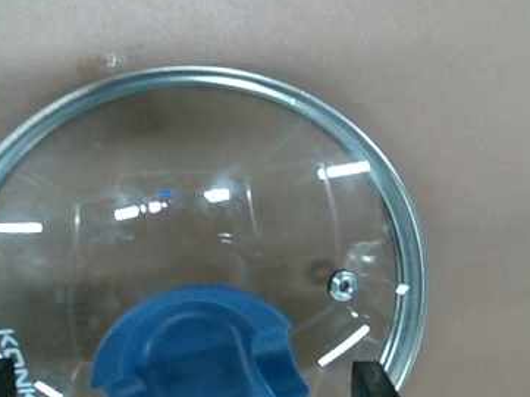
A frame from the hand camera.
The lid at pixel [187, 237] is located 2 in from the end effector's fingertips.
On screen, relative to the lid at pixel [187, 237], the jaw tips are lower.
